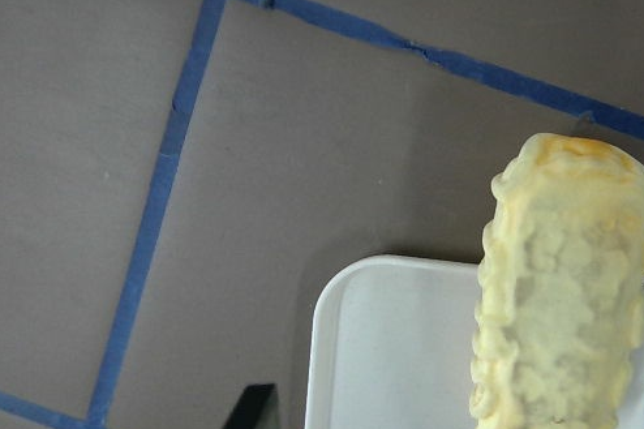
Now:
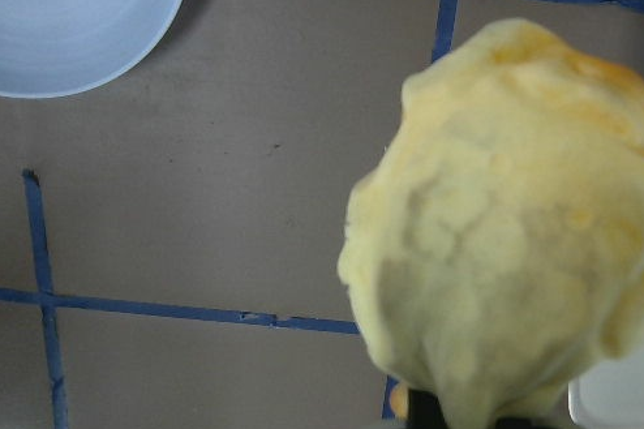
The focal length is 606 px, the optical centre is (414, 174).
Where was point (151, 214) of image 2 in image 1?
out of view
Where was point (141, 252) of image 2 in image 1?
out of view
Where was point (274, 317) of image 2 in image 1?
out of view
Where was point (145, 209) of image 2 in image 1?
out of view
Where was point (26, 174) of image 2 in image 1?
out of view
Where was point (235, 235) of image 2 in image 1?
out of view
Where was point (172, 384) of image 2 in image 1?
out of view
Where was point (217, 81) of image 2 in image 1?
out of view
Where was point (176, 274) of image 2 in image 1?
out of view
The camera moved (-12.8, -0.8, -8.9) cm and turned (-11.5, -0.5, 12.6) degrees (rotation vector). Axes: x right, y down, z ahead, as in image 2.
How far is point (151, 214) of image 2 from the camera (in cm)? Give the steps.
In image 1: out of view, so can't triangulate
Estimated depth ~ 39.2 cm
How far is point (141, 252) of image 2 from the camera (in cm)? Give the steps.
In image 1: out of view, so can't triangulate
Estimated depth ~ 40.2 cm
